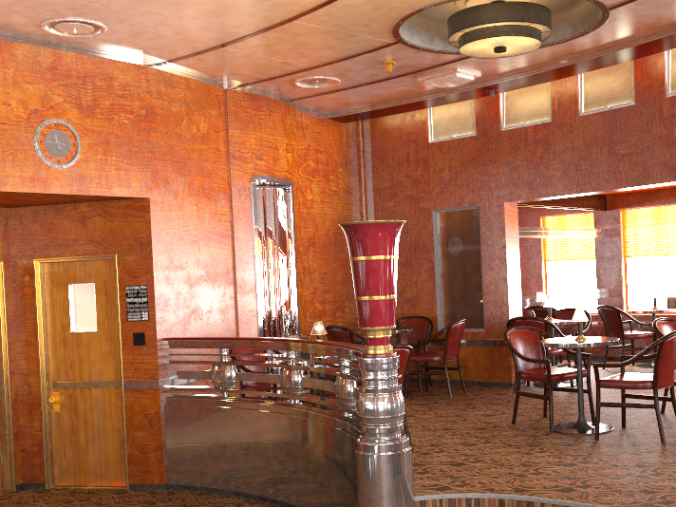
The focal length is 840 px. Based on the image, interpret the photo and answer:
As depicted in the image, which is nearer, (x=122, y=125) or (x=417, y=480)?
(x=417, y=480)

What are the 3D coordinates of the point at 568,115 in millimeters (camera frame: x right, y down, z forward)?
(2378, -1427, 8620)

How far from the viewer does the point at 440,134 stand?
9877mm

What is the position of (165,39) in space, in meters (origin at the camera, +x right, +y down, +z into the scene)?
(-1.32, -1.64, 6.64)

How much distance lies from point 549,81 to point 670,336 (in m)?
3.33

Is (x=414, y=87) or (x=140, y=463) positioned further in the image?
(x=414, y=87)

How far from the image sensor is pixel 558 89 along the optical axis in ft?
28.6

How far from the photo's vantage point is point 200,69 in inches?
300

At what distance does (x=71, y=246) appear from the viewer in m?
7.37

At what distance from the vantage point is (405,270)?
10145 millimetres

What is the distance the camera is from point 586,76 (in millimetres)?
8505

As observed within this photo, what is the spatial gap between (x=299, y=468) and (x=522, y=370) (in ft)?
6.94

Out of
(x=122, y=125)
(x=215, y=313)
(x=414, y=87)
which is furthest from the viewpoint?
(x=414, y=87)

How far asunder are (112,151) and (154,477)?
8.92ft

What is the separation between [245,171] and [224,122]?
496mm

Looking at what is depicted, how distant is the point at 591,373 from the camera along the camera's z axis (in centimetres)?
997

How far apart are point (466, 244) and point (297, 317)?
220cm

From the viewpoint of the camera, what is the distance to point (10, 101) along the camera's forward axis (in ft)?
20.9

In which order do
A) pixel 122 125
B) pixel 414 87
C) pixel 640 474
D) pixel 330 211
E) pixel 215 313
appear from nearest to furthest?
pixel 640 474 < pixel 122 125 < pixel 215 313 < pixel 414 87 < pixel 330 211

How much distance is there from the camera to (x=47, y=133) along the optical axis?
6.55 m

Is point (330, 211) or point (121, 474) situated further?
point (330, 211)

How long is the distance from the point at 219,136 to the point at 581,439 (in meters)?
4.28

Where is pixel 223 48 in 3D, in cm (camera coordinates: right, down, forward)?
(-92, -165, 696)
